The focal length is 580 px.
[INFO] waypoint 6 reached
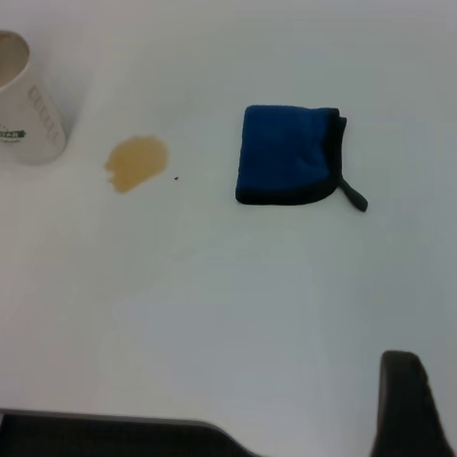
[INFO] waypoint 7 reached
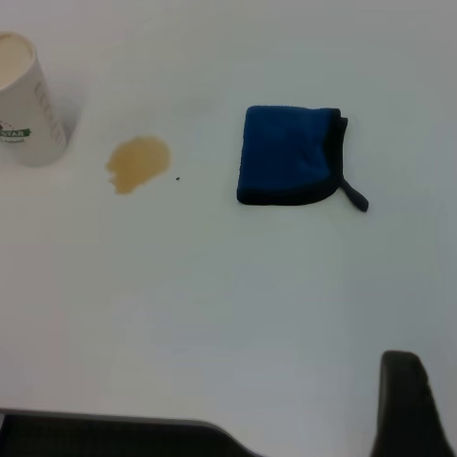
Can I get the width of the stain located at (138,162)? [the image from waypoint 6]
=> Roughly 2.6 inches
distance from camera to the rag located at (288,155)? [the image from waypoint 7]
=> Roughly 23.5 inches
